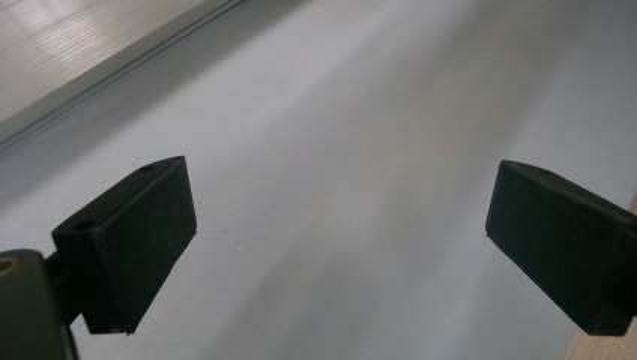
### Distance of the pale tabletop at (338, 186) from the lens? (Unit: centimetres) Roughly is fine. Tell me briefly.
Measured from the camera, the pale tabletop at (338, 186) is 16 cm away.

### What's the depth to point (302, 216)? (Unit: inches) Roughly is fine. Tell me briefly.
Point (302, 216) sits 6 in from the camera.

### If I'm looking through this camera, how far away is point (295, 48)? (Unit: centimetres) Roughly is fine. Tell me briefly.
The estimated depth of point (295, 48) from the camera is 22 cm.

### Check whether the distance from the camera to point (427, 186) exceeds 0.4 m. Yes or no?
No

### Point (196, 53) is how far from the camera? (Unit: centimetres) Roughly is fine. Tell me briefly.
Point (196, 53) appears at a camera distance of 22 cm.

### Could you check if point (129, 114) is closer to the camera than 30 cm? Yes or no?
Yes

